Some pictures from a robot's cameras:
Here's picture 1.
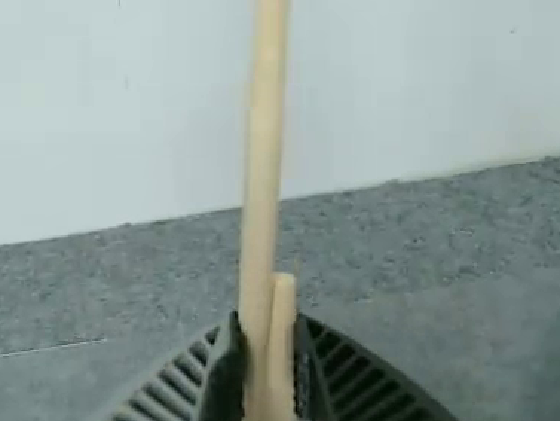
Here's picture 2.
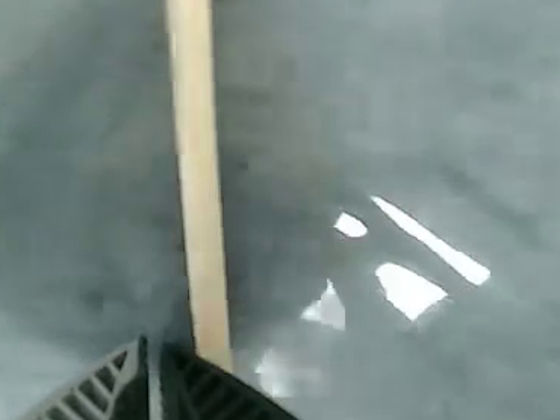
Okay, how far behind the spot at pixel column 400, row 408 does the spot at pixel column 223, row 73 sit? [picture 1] About 34.1 cm.
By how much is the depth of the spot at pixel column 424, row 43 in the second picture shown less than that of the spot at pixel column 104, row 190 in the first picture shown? 37.8 cm.
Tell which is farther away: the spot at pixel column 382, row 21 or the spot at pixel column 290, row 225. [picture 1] The spot at pixel column 290, row 225.
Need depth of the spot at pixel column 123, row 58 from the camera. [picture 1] About 41.9 cm.
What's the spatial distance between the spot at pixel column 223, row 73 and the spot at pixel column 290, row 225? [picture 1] About 13.6 cm.
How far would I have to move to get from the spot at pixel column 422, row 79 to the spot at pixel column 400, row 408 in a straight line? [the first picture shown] About 41.0 cm.
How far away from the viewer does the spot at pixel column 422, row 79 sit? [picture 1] About 48.2 cm.
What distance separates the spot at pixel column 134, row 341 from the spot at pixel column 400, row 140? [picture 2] About 5.9 cm.
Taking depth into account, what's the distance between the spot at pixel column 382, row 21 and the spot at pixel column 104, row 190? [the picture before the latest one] About 22.8 cm.
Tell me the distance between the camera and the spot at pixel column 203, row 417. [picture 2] About 10.5 cm.
